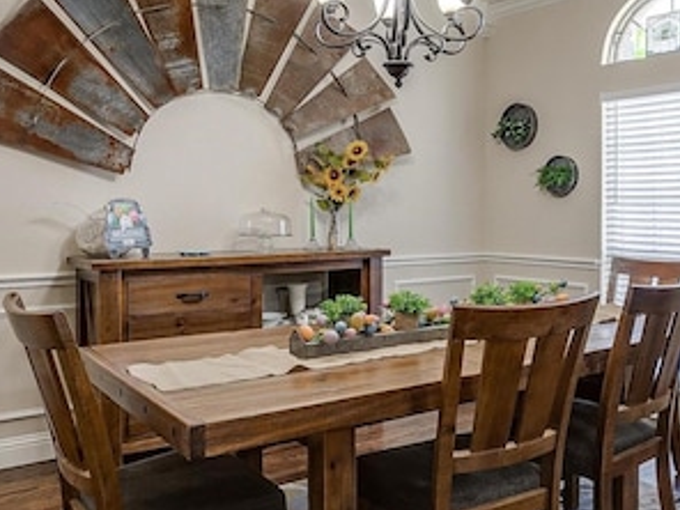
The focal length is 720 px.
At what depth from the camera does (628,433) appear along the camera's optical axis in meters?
2.48

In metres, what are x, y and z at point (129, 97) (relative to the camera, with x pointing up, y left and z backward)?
(0.82, 1.06, -3.86)

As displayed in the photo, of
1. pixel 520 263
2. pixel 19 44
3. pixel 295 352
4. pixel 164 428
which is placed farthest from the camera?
pixel 520 263

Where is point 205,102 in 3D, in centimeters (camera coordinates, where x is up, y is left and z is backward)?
(86, 72, -409)

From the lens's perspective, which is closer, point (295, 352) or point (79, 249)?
point (295, 352)

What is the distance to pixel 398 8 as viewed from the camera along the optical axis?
257 cm

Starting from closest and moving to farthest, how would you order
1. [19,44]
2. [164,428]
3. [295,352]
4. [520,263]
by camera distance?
[164,428] → [295,352] → [19,44] → [520,263]

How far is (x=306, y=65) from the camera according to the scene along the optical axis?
14.2ft

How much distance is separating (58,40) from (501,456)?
2944 mm

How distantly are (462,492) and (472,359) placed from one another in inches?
15.3

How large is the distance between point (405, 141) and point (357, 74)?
57 centimetres

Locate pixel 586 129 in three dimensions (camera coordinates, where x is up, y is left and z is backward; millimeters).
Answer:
(833, -1644, -4557)

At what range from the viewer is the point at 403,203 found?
192 inches

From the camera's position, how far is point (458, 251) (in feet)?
17.1

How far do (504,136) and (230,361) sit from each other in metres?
3.35

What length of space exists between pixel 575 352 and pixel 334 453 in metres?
0.74

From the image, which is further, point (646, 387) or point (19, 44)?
point (19, 44)

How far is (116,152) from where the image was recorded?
3.84m

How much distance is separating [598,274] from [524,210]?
75 cm

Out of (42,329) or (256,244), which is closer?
(42,329)

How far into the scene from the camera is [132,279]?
3.48m

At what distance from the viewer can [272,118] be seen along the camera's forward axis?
4294mm

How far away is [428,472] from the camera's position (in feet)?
7.05
